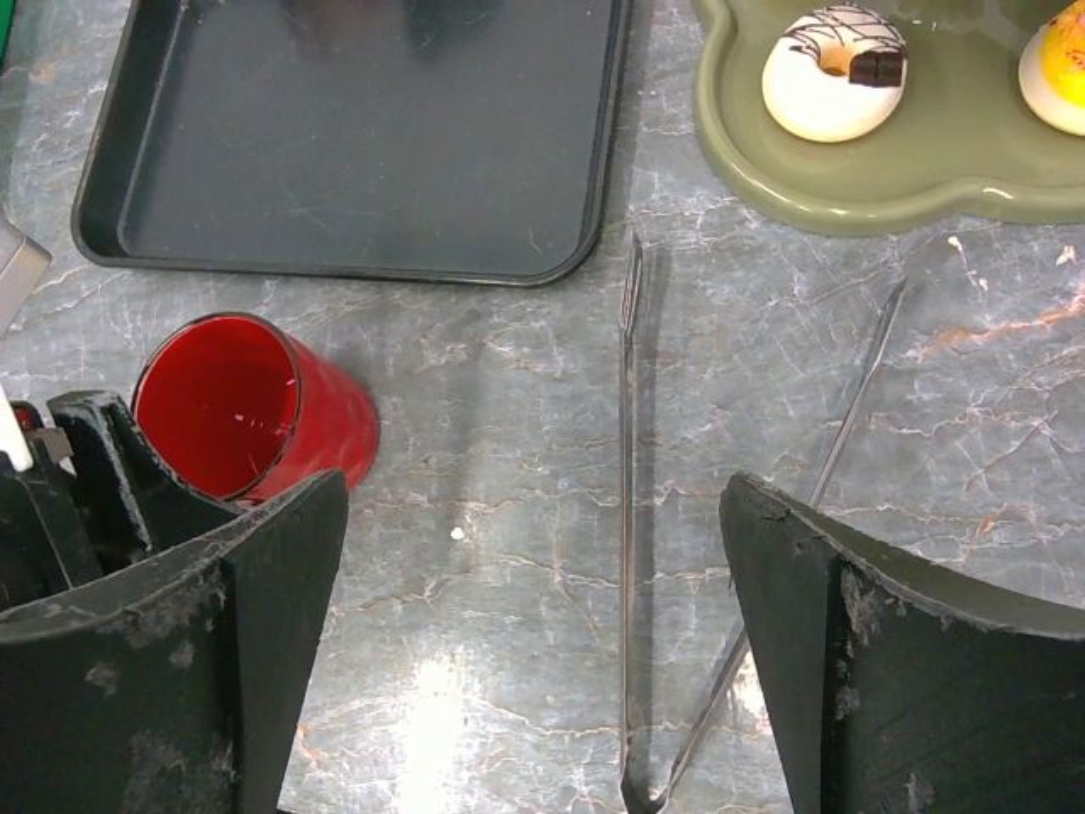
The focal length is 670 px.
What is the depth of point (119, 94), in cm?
43.9
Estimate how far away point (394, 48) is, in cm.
42.4
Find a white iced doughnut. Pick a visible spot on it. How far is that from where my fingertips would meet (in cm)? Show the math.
Where the fingertips would meet: pixel (530, 488), depth ≈ 14.9 cm
White iced doughnut: pixel (834, 75), depth ≈ 32.7 cm
Forward = object depth − fingertip depth = 32.7 − 14.9 = 17.8 cm
Right of the fingertips ≈ 14.9 cm
Down from the fingertips ≈ -18.3 cm
Straight-line distance = √(forward² + right² + down²) = √(17.8² + 14.9² + (-18.3)²) = 29.6 cm
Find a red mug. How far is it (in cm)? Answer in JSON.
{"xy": [246, 414], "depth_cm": 36.7}
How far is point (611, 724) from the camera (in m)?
0.31
